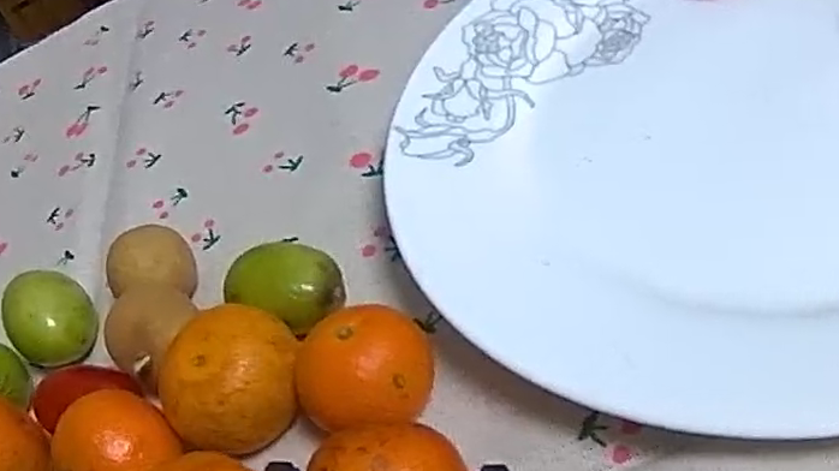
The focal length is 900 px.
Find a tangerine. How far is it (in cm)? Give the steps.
Pixel: (366, 365)
Opposite edges: (296, 374), (432, 357)
Apparent span = √((432 − 296)² + (374 − 357)²) = 137 px
Real span ≈ 2.9 cm
Distance = focal length × real span / apparent span = 900 × 2.9 / 137 = 19.1 cm
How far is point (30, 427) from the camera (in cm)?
21.8
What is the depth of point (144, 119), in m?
0.325
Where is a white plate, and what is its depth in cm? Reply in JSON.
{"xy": [753, 213], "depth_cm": 18.9}
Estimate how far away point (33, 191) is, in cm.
33.3
